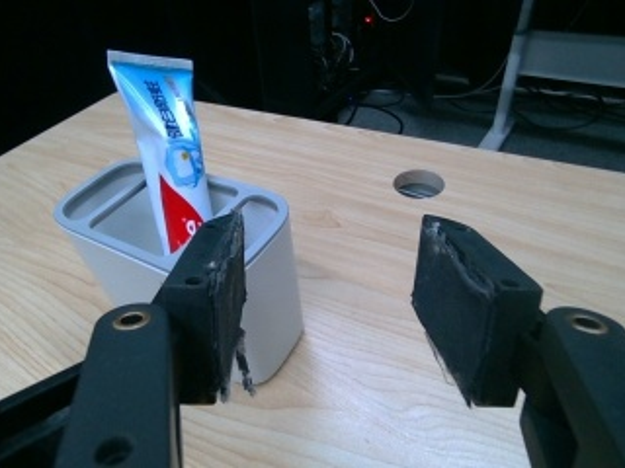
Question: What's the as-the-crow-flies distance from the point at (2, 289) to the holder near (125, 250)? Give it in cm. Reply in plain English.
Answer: 24.2cm or so.

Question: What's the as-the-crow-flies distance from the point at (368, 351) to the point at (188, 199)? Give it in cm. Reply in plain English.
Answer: 15.9cm or so.

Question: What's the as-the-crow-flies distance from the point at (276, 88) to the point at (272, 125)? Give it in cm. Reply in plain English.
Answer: 139.8cm or so.

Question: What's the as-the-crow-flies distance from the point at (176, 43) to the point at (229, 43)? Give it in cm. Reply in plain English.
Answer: 29.7cm or so.

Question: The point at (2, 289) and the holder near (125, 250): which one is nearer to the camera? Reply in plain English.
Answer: The holder near (125, 250), I think.

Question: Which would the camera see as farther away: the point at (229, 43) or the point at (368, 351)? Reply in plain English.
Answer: The point at (229, 43) sits farther back.

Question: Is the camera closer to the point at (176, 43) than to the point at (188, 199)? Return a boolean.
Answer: False

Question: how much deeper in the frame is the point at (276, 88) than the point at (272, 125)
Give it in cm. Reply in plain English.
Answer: About 130.3cm further away.

